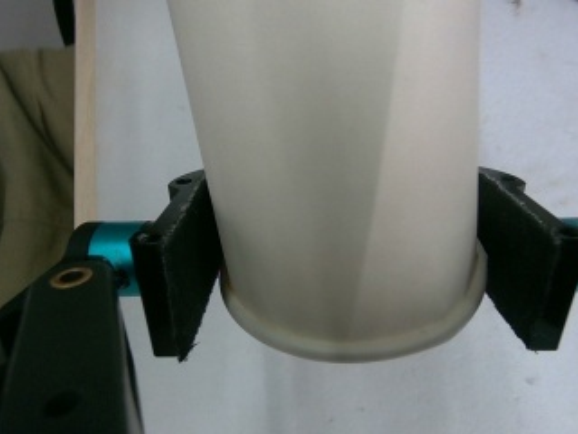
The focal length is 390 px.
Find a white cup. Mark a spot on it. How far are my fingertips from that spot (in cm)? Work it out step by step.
Where the fingertips would meet: pixel (341, 239), depth ≈ 11.2 cm
White cup: pixel (333, 82), depth ≈ 6.4 cm
Ahead = object depth - fingertip depth = 6.4 - 11.2 = -4.8 cm
Right of the fingertips ≈ -0.5 cm
Down from the fingertips ≈ -2.8 cm
Distance = sqrt(ahead^2 + right^2 + down^2) = sqrt((-4.8)^2 + (-0.5)^2 + (-2.8)^2) = 5.6 cm
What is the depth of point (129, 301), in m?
0.18
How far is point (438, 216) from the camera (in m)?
0.08
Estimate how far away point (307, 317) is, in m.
0.08
